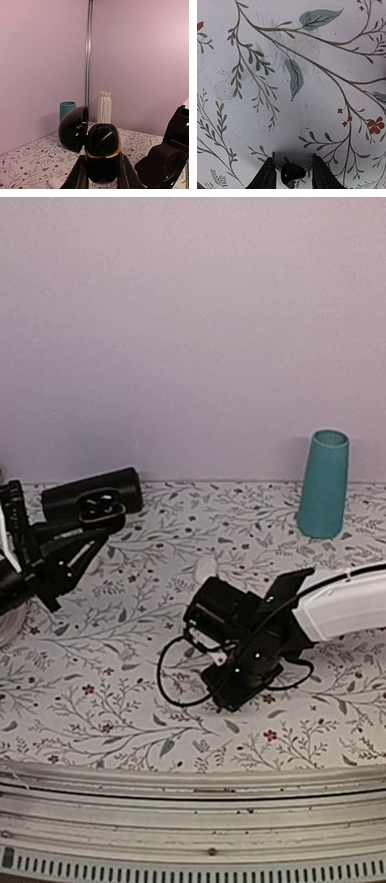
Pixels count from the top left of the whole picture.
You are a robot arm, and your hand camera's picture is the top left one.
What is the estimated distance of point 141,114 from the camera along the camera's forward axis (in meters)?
0.803

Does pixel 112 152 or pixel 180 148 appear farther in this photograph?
pixel 180 148

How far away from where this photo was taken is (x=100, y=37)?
883 mm

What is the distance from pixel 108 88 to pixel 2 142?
712mm

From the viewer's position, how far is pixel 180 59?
2.100 ft

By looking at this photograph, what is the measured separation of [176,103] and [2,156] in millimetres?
945

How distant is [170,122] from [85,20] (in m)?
0.897

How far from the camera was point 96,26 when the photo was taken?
0.886 m

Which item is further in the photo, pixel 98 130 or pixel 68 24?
pixel 68 24

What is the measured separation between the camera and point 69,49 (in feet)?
2.596

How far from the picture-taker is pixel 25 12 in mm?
488

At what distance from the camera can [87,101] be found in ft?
3.287

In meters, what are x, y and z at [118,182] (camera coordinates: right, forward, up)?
(0.012, 0.061, -0.048)

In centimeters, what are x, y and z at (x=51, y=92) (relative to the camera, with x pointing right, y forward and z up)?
(-23.7, 71.5, 0.9)

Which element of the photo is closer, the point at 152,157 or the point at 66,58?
the point at 152,157

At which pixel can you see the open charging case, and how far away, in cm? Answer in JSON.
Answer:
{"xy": [103, 151], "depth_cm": 6.9}

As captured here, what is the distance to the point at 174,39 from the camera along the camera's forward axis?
63.6 cm

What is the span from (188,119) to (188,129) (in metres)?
0.022
